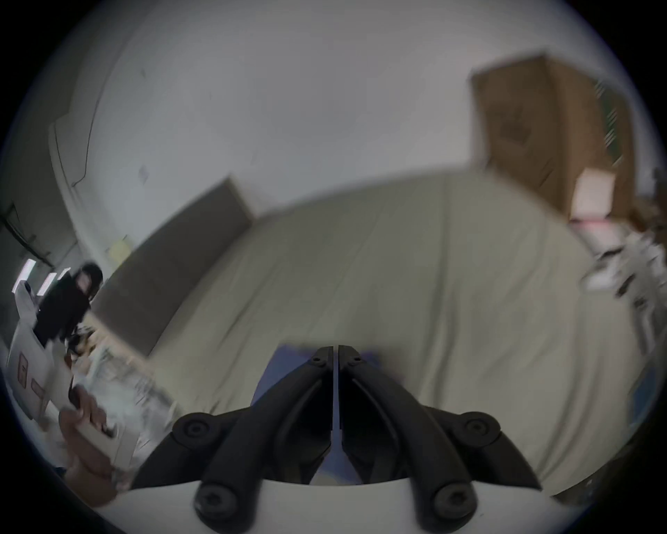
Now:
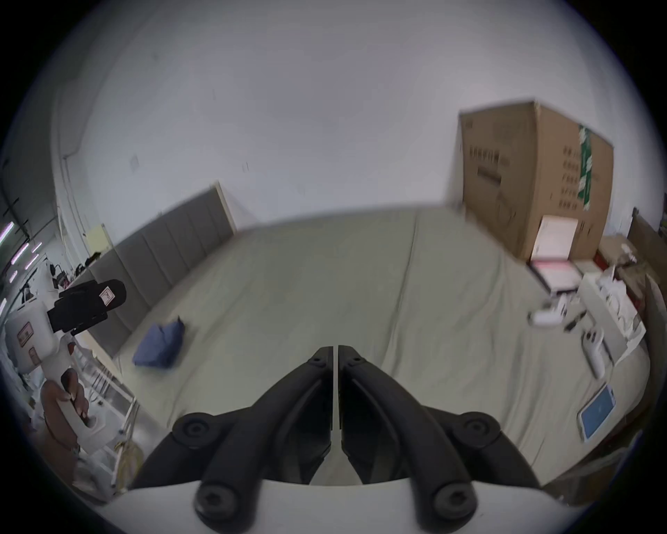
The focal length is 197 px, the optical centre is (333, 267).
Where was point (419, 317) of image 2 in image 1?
[467, 288]
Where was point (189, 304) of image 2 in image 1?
[214, 297]
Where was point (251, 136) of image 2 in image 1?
[257, 121]
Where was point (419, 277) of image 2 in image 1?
[460, 243]
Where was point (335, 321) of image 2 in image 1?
[371, 301]
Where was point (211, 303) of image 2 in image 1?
[234, 294]
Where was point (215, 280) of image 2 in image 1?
[237, 270]
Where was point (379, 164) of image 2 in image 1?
[396, 130]
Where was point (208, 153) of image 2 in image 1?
[215, 146]
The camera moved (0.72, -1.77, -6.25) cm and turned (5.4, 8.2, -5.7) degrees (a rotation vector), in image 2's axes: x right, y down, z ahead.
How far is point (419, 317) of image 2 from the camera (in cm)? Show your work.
Match in image 1: (467, 288)
Lens distortion: too large to triangulate
Depth by eye ≈ 40.3 cm
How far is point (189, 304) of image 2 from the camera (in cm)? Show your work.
Match in image 1: (214, 297)
Lens distortion: too large to triangulate
Depth by eye ≈ 64.3 cm
